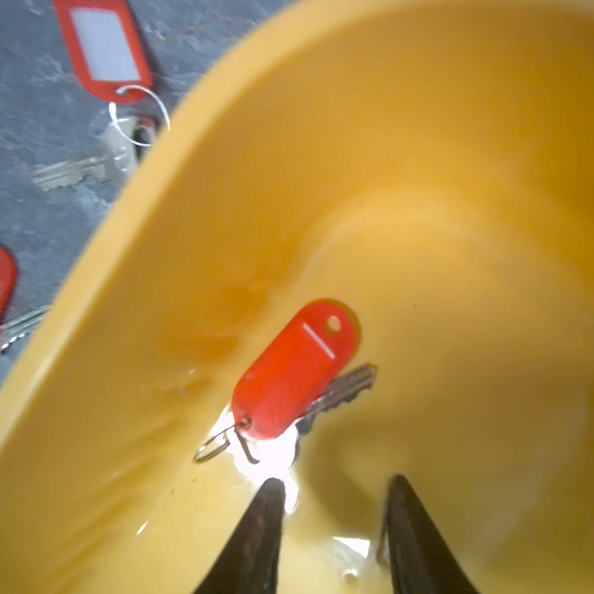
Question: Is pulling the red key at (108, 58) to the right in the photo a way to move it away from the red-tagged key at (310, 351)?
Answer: No.

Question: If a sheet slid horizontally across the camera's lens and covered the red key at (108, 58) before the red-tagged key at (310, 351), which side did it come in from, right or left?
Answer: Left.

